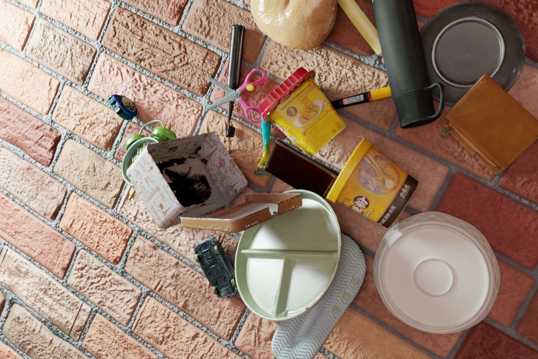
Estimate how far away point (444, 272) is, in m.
0.780
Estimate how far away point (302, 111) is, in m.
0.777
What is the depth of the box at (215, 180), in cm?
83.6
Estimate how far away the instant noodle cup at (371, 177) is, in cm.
80.1
